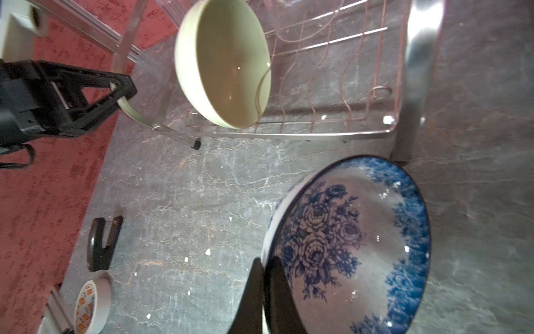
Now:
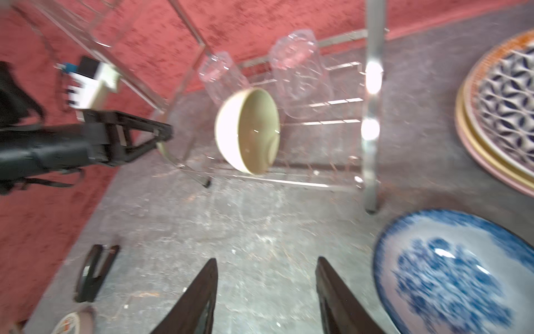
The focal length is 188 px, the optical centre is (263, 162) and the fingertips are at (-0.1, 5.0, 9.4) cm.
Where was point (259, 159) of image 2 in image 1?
[246, 108]
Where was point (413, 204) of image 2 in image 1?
[465, 148]
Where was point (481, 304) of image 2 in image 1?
out of view
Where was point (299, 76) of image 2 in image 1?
out of view
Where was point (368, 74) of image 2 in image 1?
out of view
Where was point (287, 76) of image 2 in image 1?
out of view
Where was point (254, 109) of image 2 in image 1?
[233, 34]
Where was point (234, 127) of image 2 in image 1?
[196, 60]
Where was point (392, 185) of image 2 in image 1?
[432, 124]
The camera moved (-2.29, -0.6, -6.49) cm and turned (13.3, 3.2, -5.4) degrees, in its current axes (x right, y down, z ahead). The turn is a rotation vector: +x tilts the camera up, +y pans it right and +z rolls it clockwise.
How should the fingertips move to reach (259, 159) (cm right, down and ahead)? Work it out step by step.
Match in image 1: (246, 108)
Lens distortion: small
Without the rotation = (246, 108) rotated by (-13.3, -3.2, 5.4) degrees = (239, 151)
Shift in x = 239 - 259 = -20 px
Pixels from centre = 239 - 263 = -24 px
Depth = (focal length * move right - pixels from centre * move ahead) / shift = (188 * (-2.29) - (-24) * (-6.49)) / (-20) = (-430.52 - 155.76) / (-20) = -586.28 / (-20) = 29.3 cm
Right of the camera = (x - centre x) * depth / focal length = (259 - 263) * 29.3 / 188 = -0.6 cm
Down from the camera = (y - centre y) * depth / focal length = (159 - 162) * 29.3 / 188 = -0.5 cm
From the fingertips = (right, down, depth) - fingertips = (-0.6, -0.5, 29.3) - (-0.1, 5.0, 9.4) = (-0.5, -5.5, 19.9) cm
Would closing now pinch that exact spot? no
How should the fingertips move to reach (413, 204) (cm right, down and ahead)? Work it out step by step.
Match in image 1: (465, 148)
Lens distortion: small
Without the rotation = (465, 148) rotated by (-13.3, -3.2, 5.4) degrees = (446, 210)
Shift in x = 446 - 413 = 33 px
Pixels from centre = 446 - 263 = 183 px
Depth = (focal length * move right - pixels from centre * move ahead) / shift = (188 * (-2.29) - 183 * (-6.49)) / 33 = (-430.52 - (-1187.67)) / 33 = 757.15 / 33 = 22.9 cm
Right of the camera ≈ 18.3 cm
Down from the camera ≈ 4.8 cm
From the fingertips = (right, down, depth) - fingertips = (18.3, 4.8, 22.9) - (-0.1, 5.0, 9.4) = (18.4, -0.2, 13.5) cm
Would closing now pinch that exact spot? no
